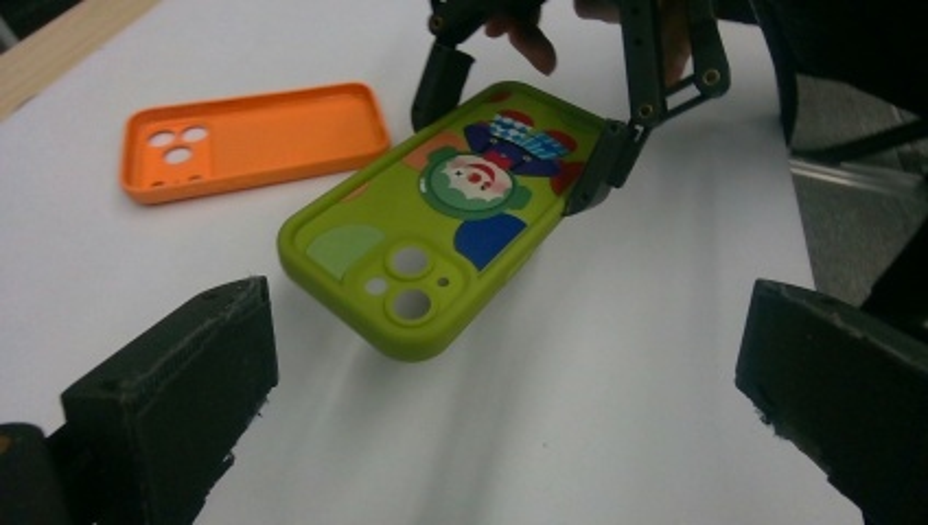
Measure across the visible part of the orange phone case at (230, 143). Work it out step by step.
True size ≈ 15.3 cm
Endpoints: (122, 161), (381, 120)
Size in pixels = √((381 - 122)² + (161 - 120)²) = 262 px
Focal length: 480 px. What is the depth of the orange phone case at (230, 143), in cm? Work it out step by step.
Distance from the camera = focal length · true size / size in pixels = 480 · 15.3 / 262 = 28.0 cm
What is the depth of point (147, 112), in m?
0.294
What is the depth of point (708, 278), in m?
0.261
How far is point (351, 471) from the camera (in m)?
0.195
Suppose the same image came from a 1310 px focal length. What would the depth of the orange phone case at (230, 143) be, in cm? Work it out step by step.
Distance from the camera = focal length · true size / size in pixels = 1310 · 15.3 / 262 = 76.5 cm
